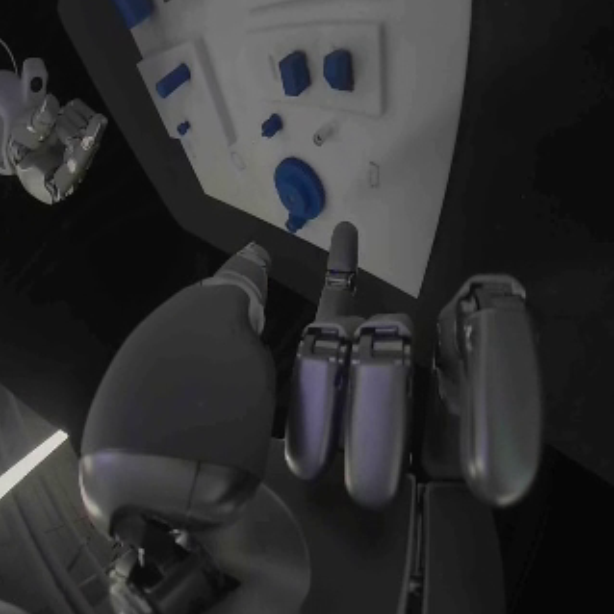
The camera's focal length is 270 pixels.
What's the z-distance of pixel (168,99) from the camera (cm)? 26.1
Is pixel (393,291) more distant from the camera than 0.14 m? yes
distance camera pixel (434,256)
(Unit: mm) 228
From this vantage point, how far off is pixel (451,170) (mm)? 163
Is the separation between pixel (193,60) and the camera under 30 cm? yes
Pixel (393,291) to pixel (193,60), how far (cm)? 29.8
